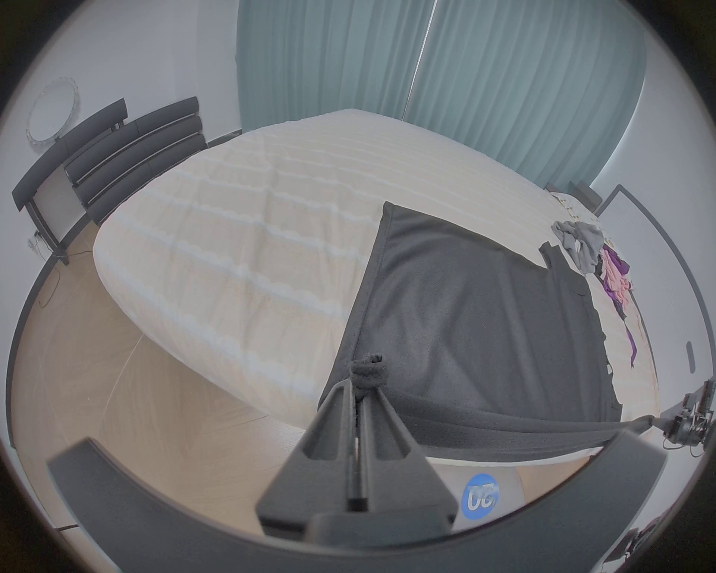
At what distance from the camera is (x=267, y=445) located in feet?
1.314

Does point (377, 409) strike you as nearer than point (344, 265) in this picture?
Yes

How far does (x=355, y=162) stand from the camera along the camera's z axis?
405 millimetres

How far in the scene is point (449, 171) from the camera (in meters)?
0.510

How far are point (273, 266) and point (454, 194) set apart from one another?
0.427 meters

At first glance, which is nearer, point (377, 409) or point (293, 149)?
point (377, 409)

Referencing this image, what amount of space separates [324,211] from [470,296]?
0.779 ft

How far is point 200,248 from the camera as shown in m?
0.202

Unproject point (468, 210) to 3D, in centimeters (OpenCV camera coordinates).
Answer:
(24.3, -16.8, 37.5)

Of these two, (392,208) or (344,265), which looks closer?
(344,265)

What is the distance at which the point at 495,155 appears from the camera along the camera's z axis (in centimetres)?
112.8

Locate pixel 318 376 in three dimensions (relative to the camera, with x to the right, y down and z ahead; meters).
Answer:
(-0.034, 0.078, 0.158)

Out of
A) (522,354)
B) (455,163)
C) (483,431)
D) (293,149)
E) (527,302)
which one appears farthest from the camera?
(455,163)

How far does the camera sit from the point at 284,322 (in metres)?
0.177

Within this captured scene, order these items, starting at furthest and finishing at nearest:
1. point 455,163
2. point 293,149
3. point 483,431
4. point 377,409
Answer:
point 455,163, point 293,149, point 483,431, point 377,409

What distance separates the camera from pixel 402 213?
0.294 meters

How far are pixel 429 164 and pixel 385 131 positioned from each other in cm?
35.3

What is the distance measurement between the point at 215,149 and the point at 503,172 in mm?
1226

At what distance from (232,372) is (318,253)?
0.159 metres

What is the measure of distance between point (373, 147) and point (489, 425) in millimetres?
661

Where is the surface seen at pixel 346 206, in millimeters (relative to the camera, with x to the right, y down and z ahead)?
(-17, -128, 295)

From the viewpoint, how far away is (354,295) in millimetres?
209

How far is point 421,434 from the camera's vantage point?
0.140 m
